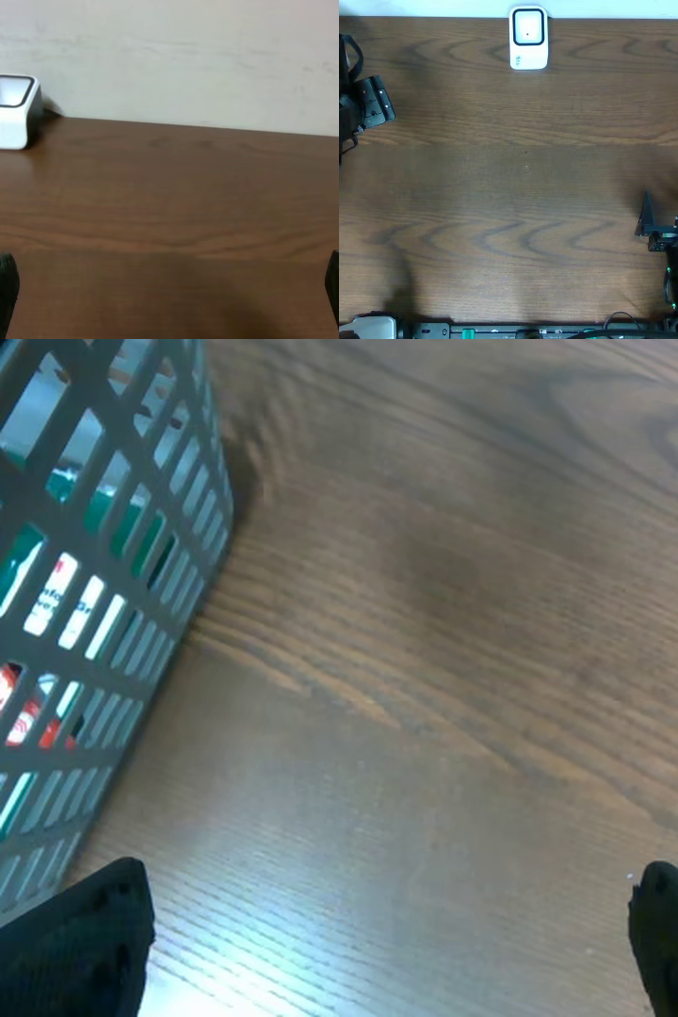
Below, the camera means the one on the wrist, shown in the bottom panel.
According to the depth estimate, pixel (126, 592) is 0.24 metres from the camera.
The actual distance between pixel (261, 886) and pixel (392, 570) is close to 0.21 metres.
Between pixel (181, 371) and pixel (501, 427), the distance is 0.26 metres.
